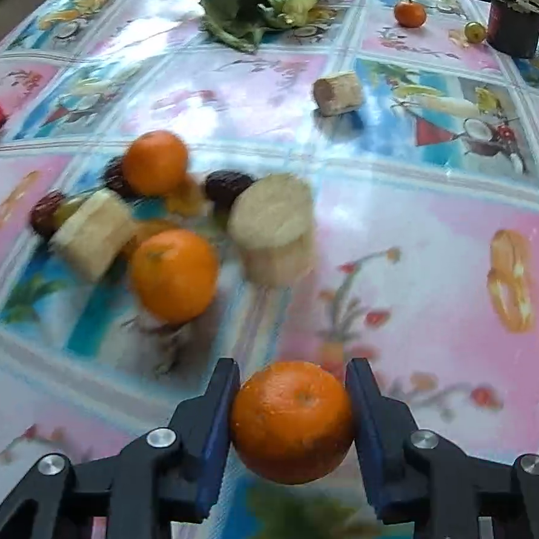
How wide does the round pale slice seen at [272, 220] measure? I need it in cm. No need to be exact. 3
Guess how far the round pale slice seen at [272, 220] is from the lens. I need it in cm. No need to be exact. 14
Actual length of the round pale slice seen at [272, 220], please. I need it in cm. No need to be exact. 4
